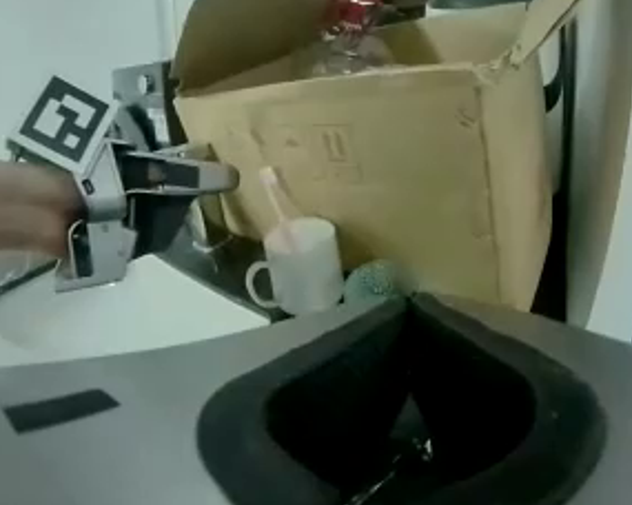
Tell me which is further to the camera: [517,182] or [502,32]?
[502,32]

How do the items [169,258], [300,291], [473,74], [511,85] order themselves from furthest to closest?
[169,258] > [300,291] > [511,85] > [473,74]

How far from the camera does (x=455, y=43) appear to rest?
61.9cm

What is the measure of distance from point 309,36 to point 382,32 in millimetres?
192

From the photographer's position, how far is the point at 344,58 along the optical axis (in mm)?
595

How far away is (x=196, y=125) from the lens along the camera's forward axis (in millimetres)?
507

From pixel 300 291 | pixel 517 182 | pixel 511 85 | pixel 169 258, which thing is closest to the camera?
pixel 511 85

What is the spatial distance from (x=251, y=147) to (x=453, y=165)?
26.8 cm

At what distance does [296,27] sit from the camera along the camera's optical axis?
0.622m

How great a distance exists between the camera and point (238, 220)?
58.8 cm

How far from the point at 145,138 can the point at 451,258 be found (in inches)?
42.38

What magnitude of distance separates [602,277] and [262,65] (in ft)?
2.662

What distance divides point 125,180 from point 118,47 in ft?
8.147

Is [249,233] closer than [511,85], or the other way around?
[511,85]

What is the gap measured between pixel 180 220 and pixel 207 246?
0.799 ft

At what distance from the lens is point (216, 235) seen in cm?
58.1

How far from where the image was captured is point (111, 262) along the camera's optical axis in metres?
0.275

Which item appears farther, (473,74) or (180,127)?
(180,127)

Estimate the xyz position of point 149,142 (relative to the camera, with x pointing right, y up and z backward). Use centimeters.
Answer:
(-56.2, 32.2, -107.2)

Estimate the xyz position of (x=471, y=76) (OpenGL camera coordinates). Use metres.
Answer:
(0.109, 0.123, -0.199)

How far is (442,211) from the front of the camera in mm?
305

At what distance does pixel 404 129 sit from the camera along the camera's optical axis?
26.6 cm

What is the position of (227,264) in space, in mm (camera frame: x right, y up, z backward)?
(-133, -21, -539)
